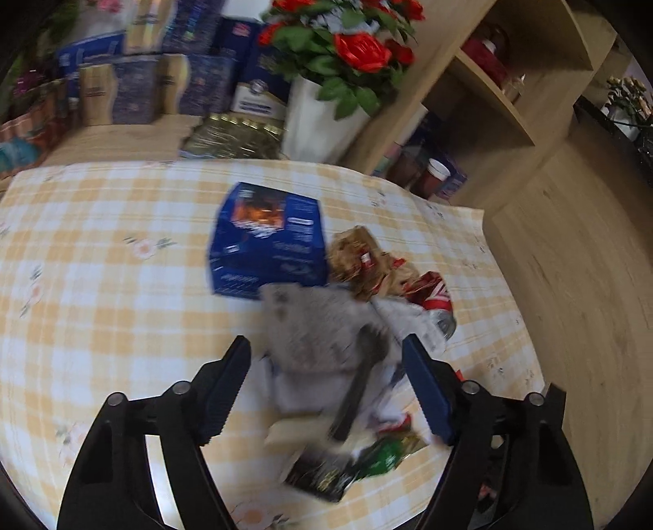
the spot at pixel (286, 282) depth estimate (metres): 0.257
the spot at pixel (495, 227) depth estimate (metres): 0.696
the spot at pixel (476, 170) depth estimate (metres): 0.642
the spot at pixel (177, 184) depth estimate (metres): 0.304
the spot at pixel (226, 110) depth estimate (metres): 0.503
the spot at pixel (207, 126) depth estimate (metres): 0.450
